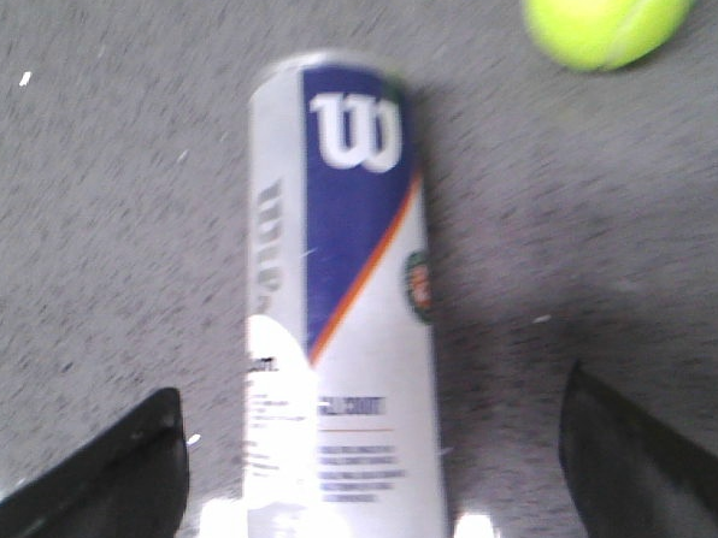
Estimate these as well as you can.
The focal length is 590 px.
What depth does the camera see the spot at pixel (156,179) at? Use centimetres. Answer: 33.2 centimetres
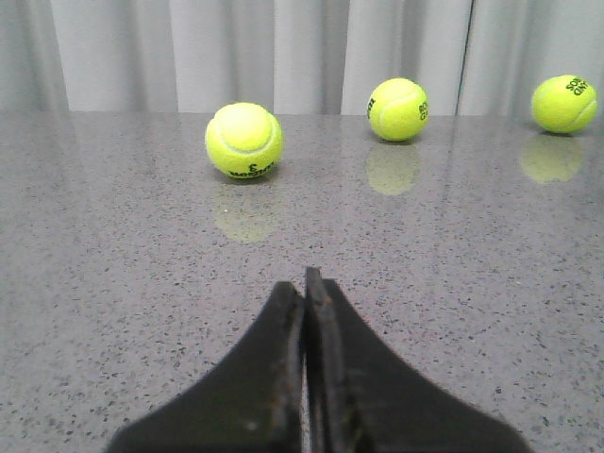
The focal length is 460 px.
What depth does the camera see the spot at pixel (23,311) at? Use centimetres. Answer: 25.8 centimetres
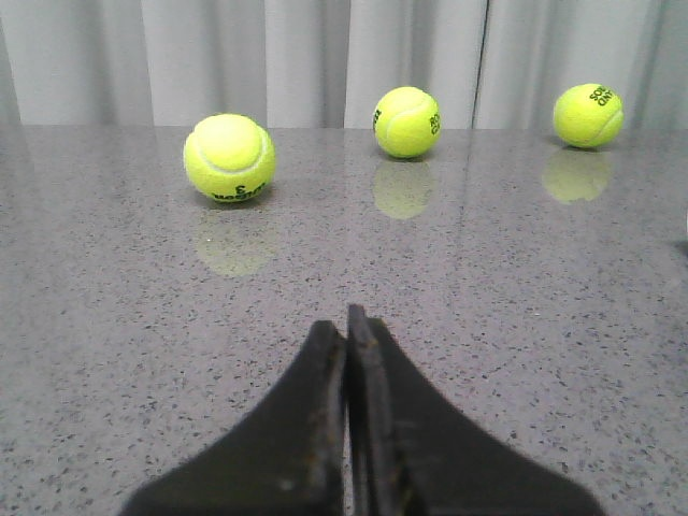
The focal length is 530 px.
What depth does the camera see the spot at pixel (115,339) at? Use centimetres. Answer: 26.1 centimetres
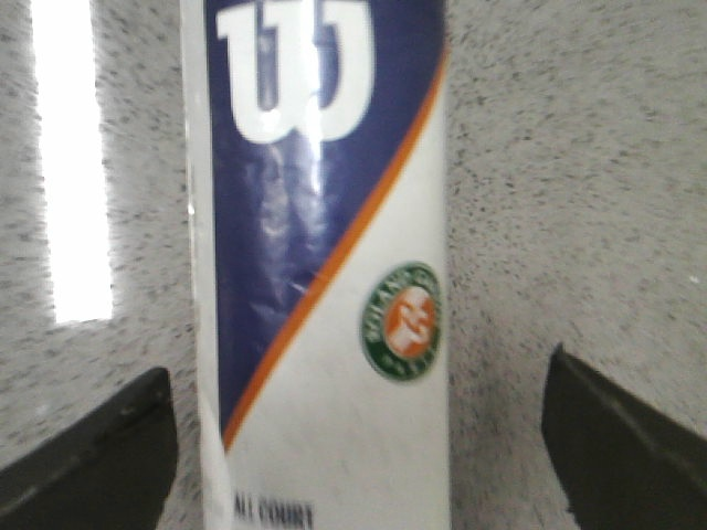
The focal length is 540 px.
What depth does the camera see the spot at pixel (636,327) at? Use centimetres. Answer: 23.9 centimetres
